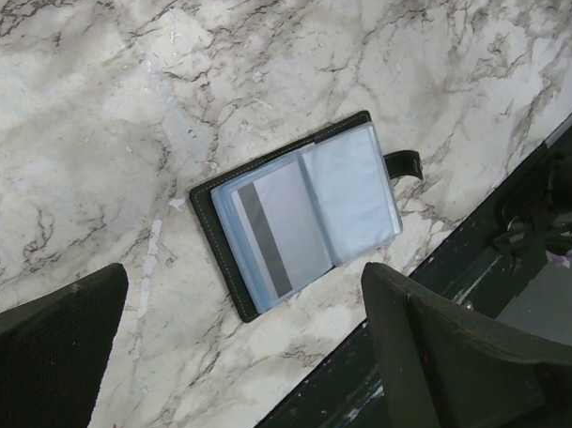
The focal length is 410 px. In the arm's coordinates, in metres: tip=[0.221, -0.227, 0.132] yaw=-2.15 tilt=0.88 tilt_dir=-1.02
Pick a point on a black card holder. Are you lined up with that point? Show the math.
Black card holder: at (402, 161)
Where the gripper would land if it went straight down: (160, 233)
Gap right in the picture ≈ 0.190 m
Gap up in the picture ≈ 0.047 m
Picture right, in the arm's axes = (cos(yaw), sin(yaw)) = (cos(-2.15), sin(-2.15)) = (-0.547, -0.837)
Picture up, in the arm's axes = (-sin(yaw), cos(yaw)) = (0.837, -0.547)
Move = gap right × picture right + gap up × picture up = 0.190 × (-0.547, -0.837) + 0.047 × (0.837, -0.547) = (-0.065, -0.185) m
Target = tip + move = (0.221, -0.227) + (-0.065, -0.185) = (0.156, -0.412) m
Length of the move = √((-0.065)² + (-0.185)²) = 0.196 m
Lined up (within 0.02 m)? 0.196 ≥ 0.02, so no
